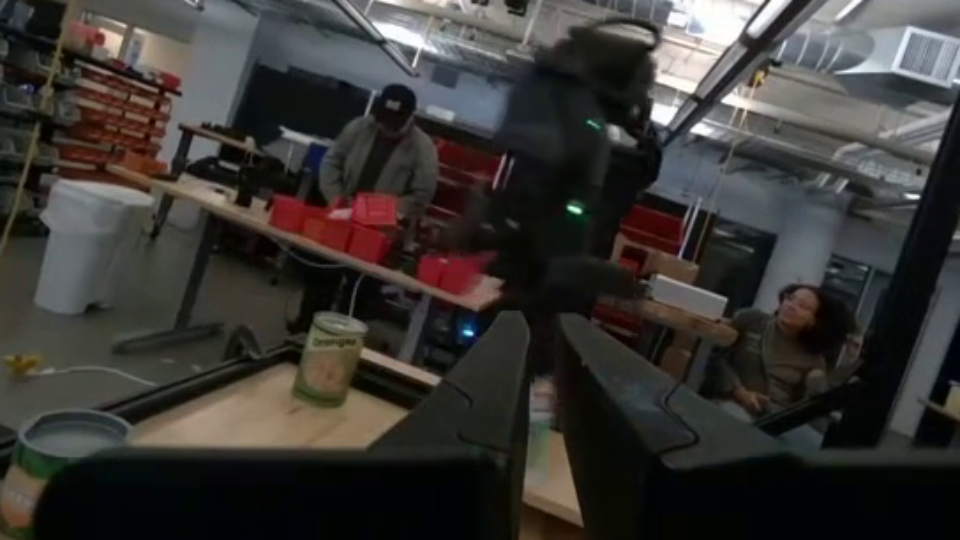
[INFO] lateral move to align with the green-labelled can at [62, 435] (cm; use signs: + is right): -30.4
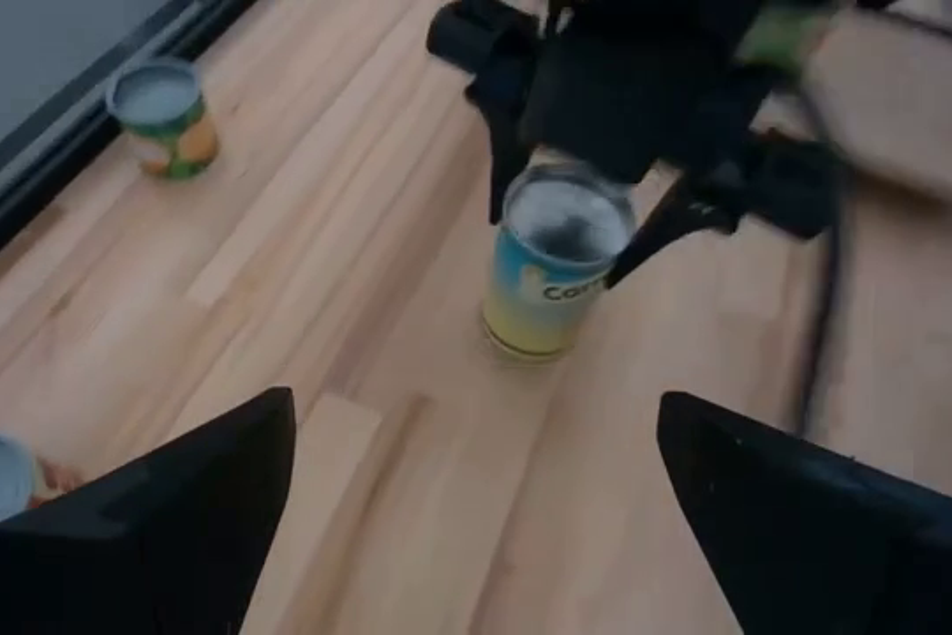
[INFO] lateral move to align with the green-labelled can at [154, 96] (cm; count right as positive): -21.5
